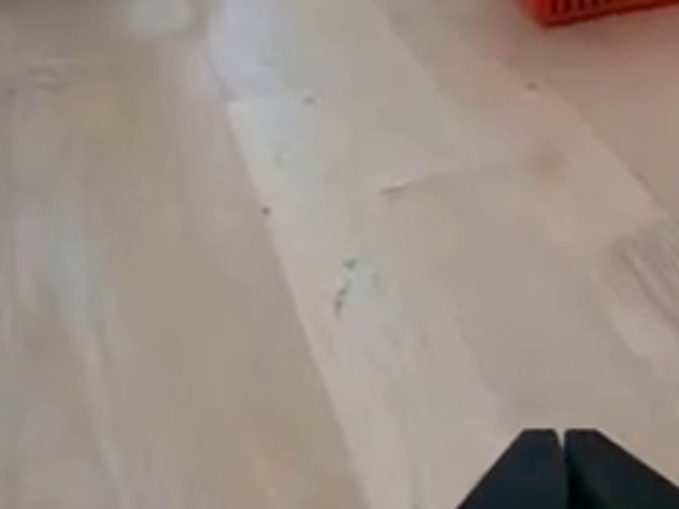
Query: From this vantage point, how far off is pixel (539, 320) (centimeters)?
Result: 30.5 centimeters
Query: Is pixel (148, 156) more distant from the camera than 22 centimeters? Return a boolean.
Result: True
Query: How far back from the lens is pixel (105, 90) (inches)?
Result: 18.7 inches
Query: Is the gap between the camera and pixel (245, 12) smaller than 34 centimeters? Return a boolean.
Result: False
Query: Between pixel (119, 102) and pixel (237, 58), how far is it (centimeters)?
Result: 6.1 centimeters
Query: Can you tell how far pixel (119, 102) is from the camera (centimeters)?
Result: 46.6 centimeters
